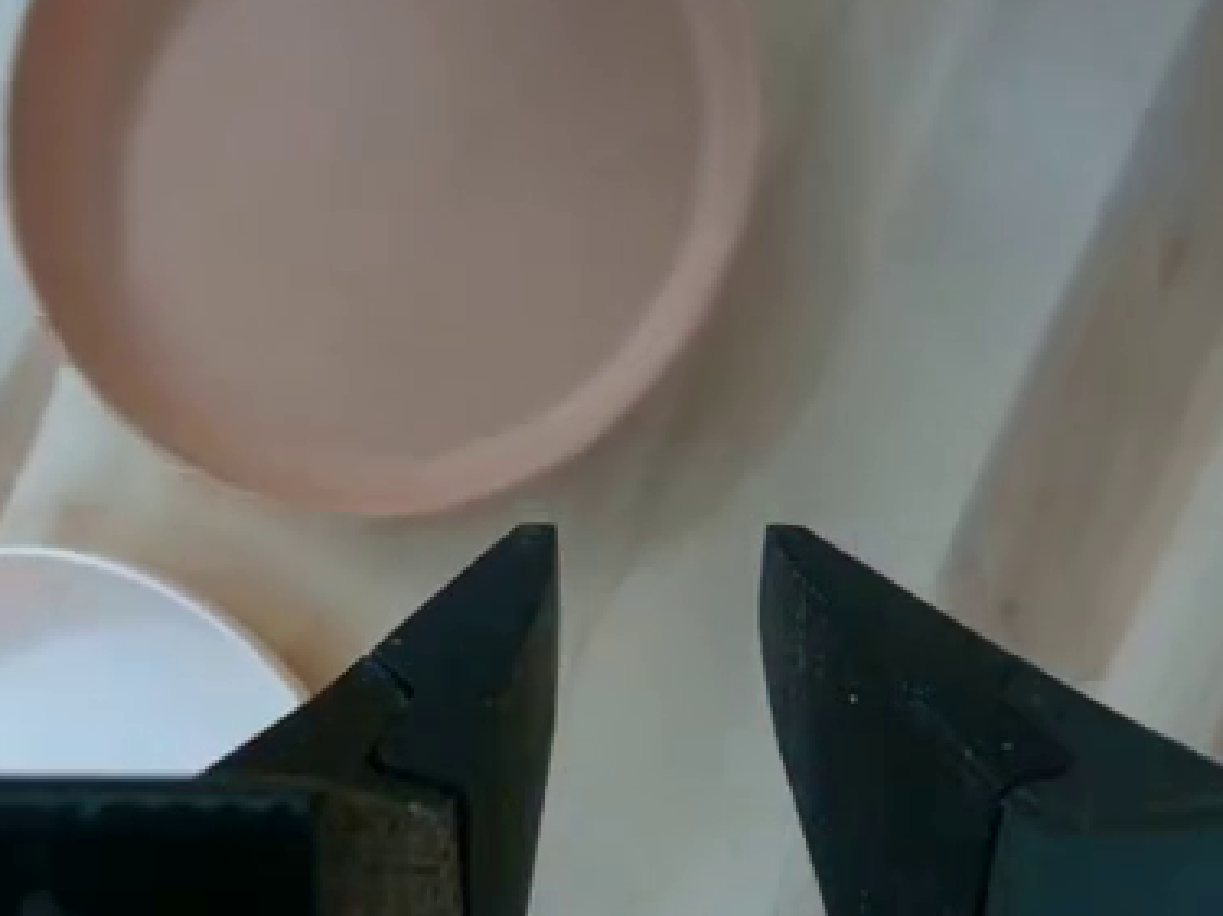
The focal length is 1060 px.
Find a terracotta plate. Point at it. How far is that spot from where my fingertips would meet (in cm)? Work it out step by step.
Where the fingertips would meet: at (675, 574), depth ≈ 11.0 cm
Terracotta plate: at (383, 138), depth ≈ 26.9 cm
Forward = object depth - fingertip depth = 26.9 - 11.0 = 15.9 cm
Right of the fingertips ≈ -5.9 cm
Down from the fingertips ≈ -8.3 cm
Distance = √(forward² + right² + down²) = √(15.9² + (-5.9)² + (-8.3)²) = 18.9 cm
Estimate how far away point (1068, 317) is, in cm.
24.3
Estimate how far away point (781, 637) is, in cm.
9.6
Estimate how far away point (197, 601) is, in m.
0.261
